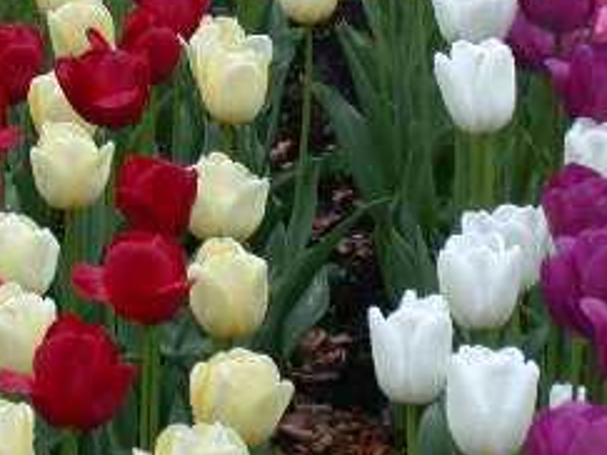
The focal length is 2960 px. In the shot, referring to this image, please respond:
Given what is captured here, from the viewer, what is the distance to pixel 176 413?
365 centimetres

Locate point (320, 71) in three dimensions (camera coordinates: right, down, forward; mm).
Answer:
(32, -287, 5453)

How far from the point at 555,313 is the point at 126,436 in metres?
0.96

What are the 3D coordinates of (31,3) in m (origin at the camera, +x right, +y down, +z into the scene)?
(-0.53, -0.43, 5.73)

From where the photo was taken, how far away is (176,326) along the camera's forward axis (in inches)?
155

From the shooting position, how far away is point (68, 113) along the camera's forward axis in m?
3.75

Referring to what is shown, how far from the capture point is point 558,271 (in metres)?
2.72

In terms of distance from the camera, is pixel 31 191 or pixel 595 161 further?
pixel 31 191

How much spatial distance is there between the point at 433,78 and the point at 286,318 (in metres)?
0.60

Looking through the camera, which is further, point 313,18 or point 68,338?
point 313,18

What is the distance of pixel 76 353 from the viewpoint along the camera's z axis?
8.80 ft

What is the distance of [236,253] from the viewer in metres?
3.14

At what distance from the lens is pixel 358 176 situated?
182 inches

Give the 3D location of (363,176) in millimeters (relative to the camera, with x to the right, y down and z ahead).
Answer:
(93, -80, 4612)

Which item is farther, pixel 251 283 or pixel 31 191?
pixel 31 191

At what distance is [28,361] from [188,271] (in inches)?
15.1

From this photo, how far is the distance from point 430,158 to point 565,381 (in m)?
1.02

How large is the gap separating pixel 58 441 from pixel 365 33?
2245 mm

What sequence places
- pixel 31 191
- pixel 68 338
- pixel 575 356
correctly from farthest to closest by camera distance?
1. pixel 31 191
2. pixel 575 356
3. pixel 68 338

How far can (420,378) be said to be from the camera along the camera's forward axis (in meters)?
2.81

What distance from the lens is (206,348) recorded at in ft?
12.5

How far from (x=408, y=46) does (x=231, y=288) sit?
1594mm

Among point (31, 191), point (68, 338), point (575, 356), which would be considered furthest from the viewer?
point (31, 191)
